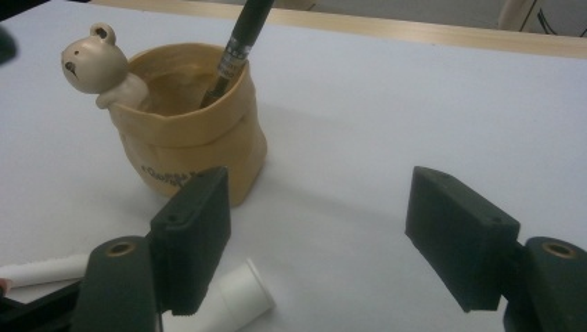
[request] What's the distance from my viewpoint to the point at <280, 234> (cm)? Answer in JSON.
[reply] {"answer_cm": 17.8}
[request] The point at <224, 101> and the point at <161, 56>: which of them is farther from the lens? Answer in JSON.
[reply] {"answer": "point at <161, 56>"}
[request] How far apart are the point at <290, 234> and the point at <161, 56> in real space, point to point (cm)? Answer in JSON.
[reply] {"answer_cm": 13.1}
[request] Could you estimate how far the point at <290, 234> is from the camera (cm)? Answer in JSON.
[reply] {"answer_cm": 17.8}
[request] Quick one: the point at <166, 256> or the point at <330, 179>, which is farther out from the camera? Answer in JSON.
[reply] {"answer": "point at <330, 179>"}
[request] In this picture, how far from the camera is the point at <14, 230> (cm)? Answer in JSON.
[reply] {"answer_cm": 19.3}
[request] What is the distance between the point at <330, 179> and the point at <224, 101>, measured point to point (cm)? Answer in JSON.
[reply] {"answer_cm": 9.3}
